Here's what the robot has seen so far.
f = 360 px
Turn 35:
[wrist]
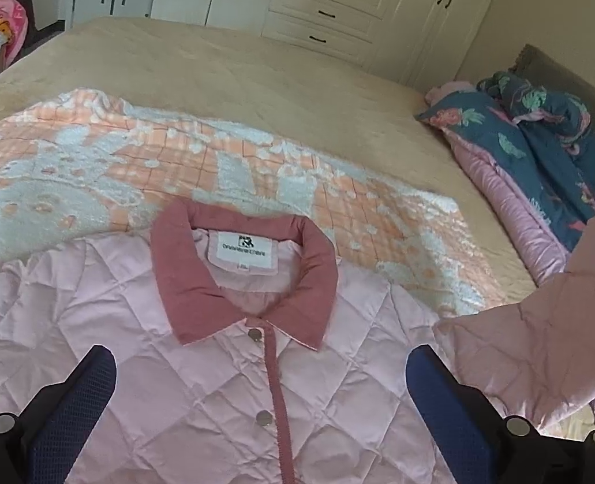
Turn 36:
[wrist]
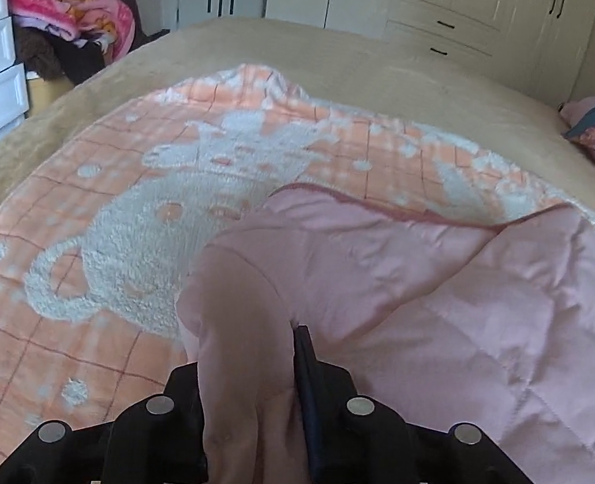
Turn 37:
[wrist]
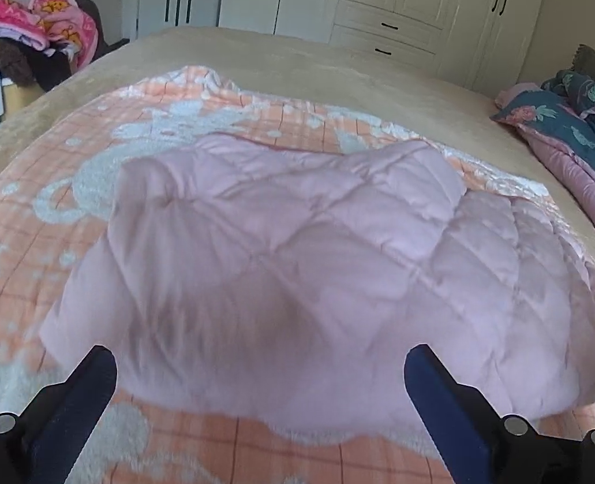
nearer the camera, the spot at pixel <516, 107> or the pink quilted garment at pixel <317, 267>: pink quilted garment at pixel <317, 267>
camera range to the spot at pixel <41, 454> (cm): 5.1
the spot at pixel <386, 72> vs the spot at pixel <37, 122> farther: spot at pixel <386, 72>
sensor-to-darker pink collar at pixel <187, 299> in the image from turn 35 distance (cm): 35.2
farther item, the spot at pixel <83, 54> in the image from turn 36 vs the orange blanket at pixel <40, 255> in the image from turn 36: spot at pixel <83, 54> in the image from turn 36
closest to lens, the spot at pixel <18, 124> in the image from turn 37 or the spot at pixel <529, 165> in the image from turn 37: spot at pixel <18, 124> in the image from turn 37
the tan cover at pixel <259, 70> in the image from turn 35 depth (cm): 105.4
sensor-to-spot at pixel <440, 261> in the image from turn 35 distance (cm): 62.1
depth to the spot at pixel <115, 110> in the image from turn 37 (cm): 51.3
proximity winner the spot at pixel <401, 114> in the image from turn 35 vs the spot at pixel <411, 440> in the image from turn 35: spot at pixel <411, 440> in the image from turn 35
